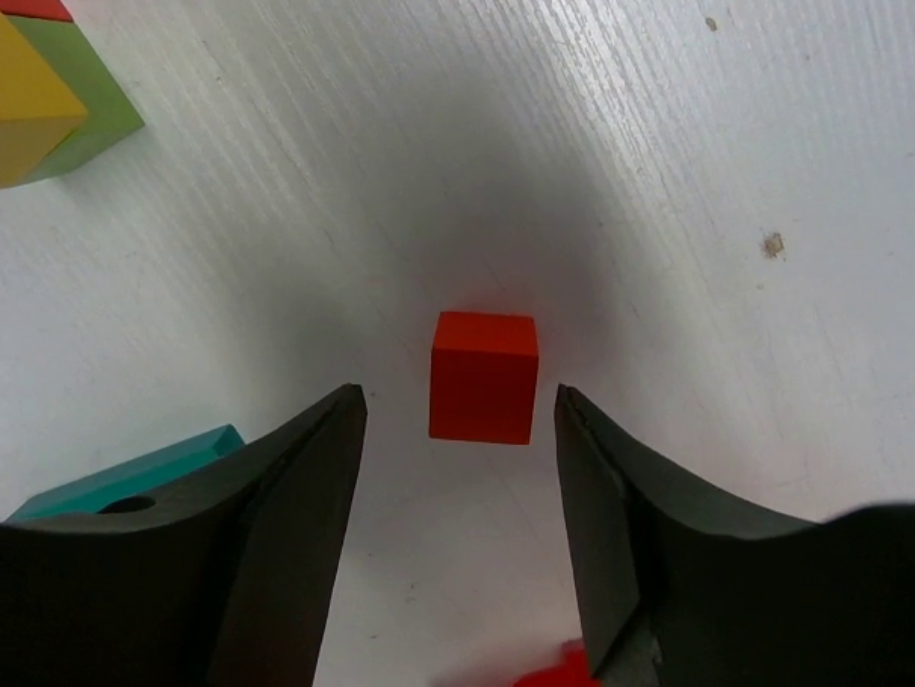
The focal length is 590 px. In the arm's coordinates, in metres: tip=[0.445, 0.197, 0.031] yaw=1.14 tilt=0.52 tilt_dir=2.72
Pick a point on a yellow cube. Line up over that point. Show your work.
Yellow cube: at (41, 111)
Where the gripper would land: (459, 398)
Gap right in the image ≈ -0.074 m
Gap up in the image ≈ 0.068 m
Image right, in the arm's axes = (cos(yaw), sin(yaw)) = (cos(1.14), sin(1.14)) = (0.418, 0.909)
Image up, in the arm's axes = (-sin(yaw), cos(yaw)) = (-0.909, 0.418)
Move = gap right × image right + gap up × image up = -0.074 × (0.418, 0.909) + 0.068 × (-0.909, 0.418) = (-0.093, -0.039) m
Goal = tip + move = (0.445, 0.197) + (-0.093, -0.039) = (0.352, 0.158) m
Length of the move = √((-0.093)² + (-0.039)²) = 0.101 m
Lined up to begin with (within 0.02 m)? 0.101 ≥ 0.02, so no
